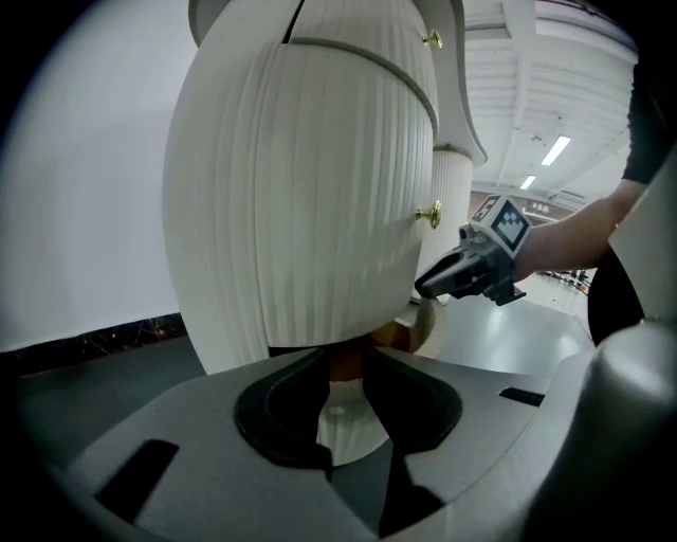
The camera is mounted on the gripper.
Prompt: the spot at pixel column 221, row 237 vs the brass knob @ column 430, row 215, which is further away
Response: The brass knob @ column 430, row 215 lies farther out.

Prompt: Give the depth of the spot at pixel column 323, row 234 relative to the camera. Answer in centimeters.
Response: About 9.9 centimeters.

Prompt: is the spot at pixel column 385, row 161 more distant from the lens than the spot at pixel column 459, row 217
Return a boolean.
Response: False

